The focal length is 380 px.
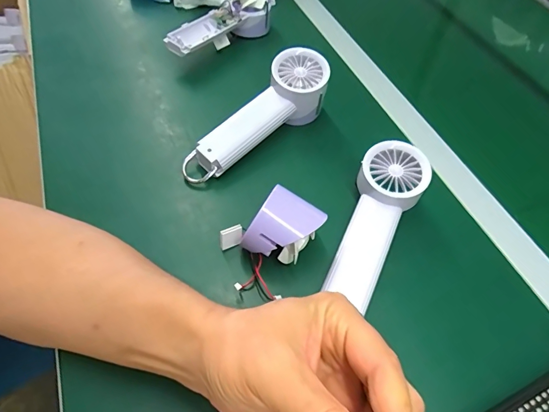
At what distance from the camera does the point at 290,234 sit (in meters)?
0.302

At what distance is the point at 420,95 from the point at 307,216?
3.126 feet

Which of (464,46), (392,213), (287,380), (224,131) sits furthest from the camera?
(464,46)

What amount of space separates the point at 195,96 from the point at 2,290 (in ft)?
1.086

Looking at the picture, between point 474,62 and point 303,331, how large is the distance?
3.175 ft

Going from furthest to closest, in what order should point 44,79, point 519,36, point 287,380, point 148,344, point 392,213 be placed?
point 519,36
point 44,79
point 392,213
point 148,344
point 287,380

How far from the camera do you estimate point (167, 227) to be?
0.374 m

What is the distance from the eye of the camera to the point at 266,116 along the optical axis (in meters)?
0.401

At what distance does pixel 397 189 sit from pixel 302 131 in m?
0.146

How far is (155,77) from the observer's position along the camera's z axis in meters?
0.493

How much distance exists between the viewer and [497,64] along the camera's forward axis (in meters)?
0.884

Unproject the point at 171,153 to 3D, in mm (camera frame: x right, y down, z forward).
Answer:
(-113, -58, 413)

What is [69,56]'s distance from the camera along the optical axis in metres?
0.511

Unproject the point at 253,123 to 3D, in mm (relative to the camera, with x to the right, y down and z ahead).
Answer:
(-22, -88, 399)

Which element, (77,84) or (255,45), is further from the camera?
(255,45)

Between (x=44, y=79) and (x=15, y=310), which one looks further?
(x=44, y=79)

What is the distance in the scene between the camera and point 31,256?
254 mm

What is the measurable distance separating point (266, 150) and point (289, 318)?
25.7 centimetres

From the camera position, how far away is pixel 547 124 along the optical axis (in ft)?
2.804

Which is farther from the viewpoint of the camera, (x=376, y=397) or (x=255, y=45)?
(x=255, y=45)

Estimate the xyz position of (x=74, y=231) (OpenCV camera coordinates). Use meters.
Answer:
(-0.145, 0.018, 0.274)

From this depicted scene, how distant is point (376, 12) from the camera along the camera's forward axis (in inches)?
67.83

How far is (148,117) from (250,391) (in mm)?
362
